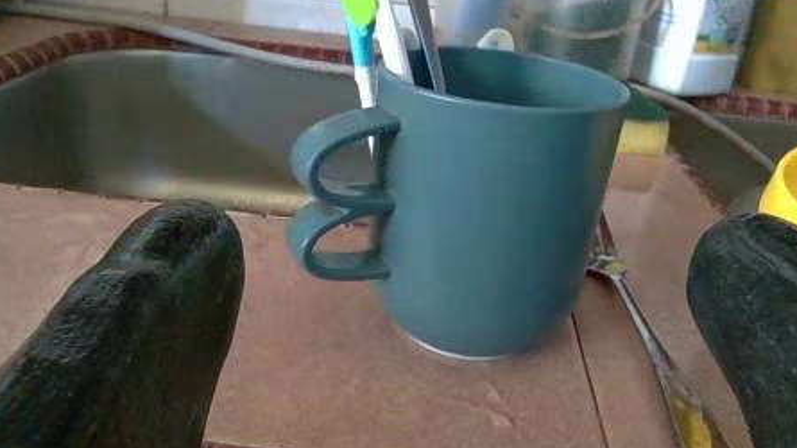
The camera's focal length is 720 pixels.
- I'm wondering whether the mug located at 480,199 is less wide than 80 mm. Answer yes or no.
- No
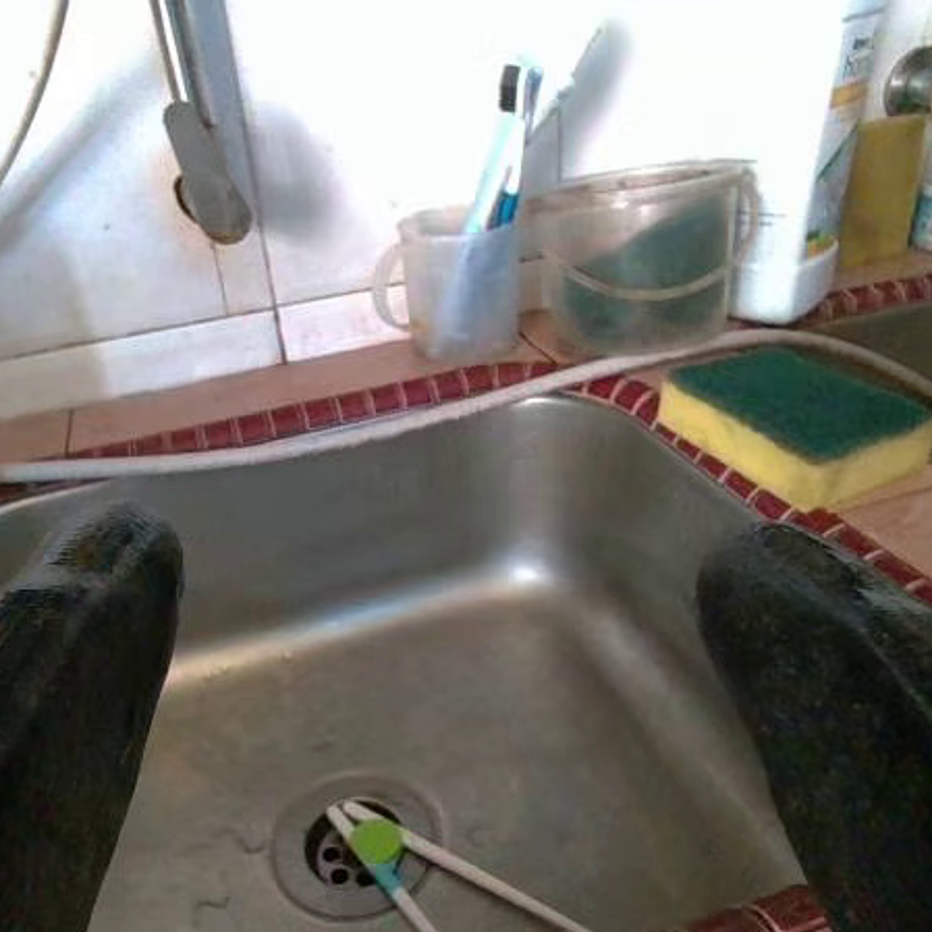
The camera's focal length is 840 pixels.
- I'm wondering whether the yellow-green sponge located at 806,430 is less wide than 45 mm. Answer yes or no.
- No
